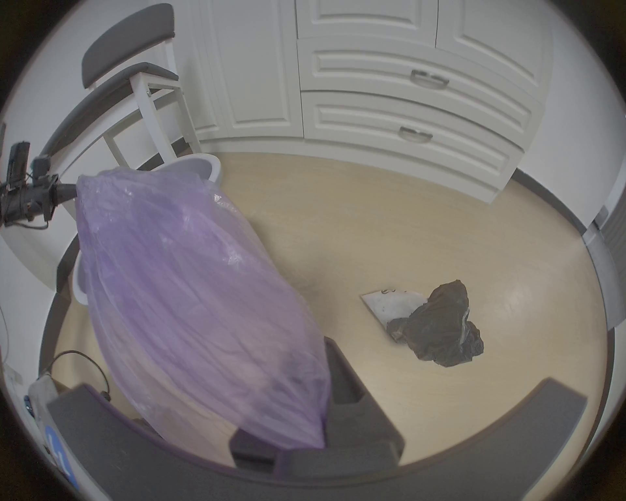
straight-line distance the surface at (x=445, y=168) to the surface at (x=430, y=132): 14 centimeters
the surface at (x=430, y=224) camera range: 41 centimeters
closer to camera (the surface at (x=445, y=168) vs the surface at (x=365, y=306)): The surface at (x=365, y=306)
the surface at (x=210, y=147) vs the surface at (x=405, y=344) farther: The surface at (x=210, y=147)
